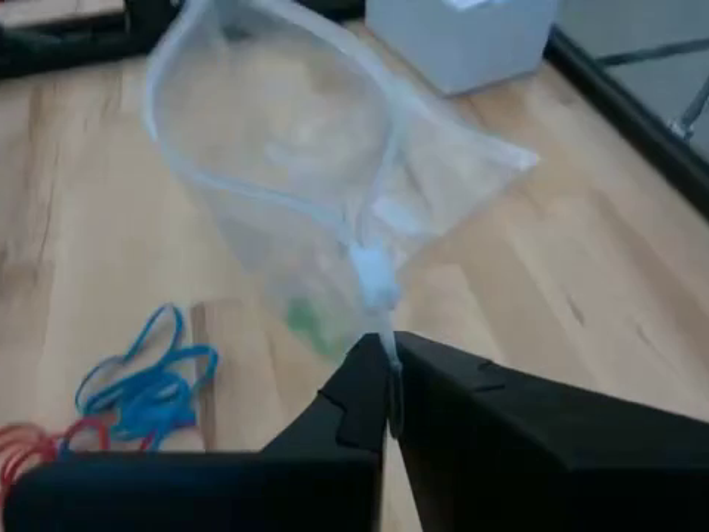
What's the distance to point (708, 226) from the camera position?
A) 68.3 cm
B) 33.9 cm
B)
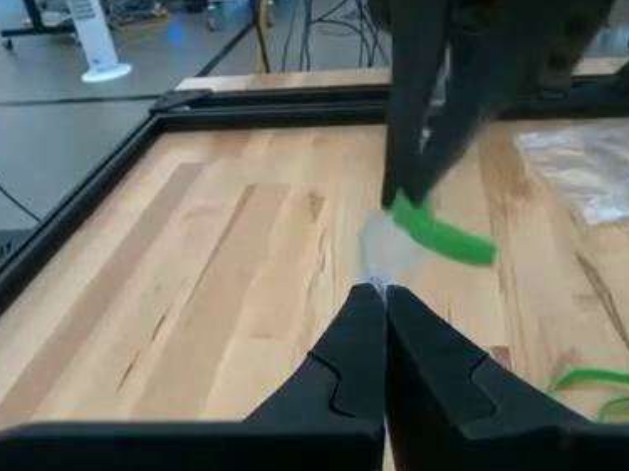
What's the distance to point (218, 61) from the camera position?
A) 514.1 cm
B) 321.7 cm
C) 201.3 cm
B)
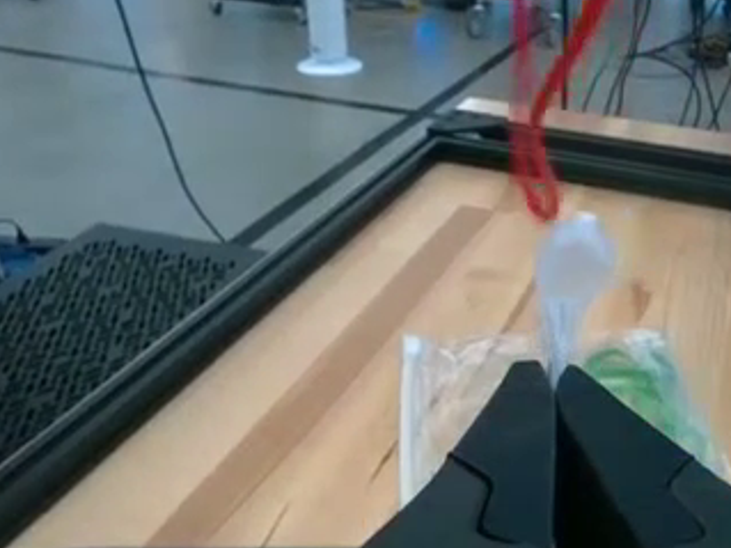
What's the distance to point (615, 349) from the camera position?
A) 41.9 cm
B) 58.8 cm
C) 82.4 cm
A)
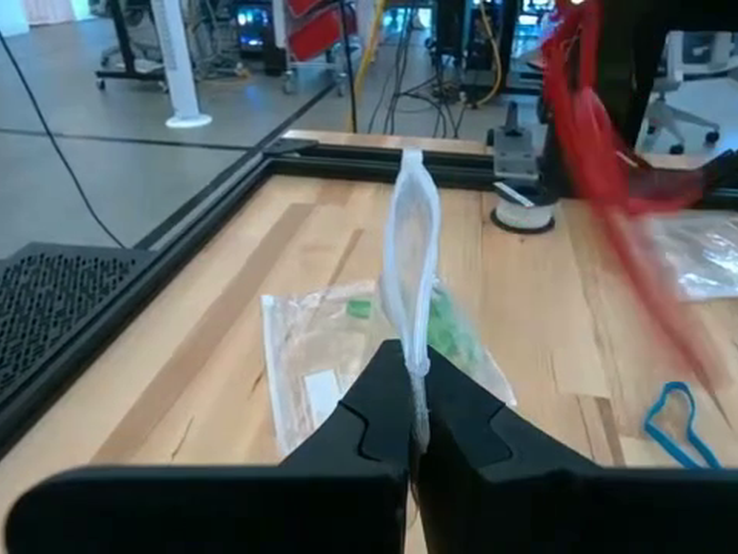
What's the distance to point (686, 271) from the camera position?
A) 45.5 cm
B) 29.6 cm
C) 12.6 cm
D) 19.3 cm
A)
